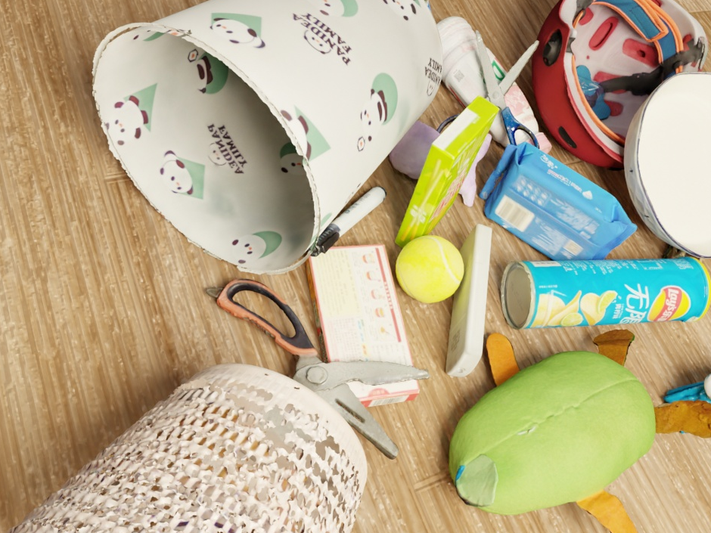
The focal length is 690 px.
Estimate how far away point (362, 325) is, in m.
0.630
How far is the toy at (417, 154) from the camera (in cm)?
76.0
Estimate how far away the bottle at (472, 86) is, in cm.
82.1
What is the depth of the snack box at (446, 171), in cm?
67.3
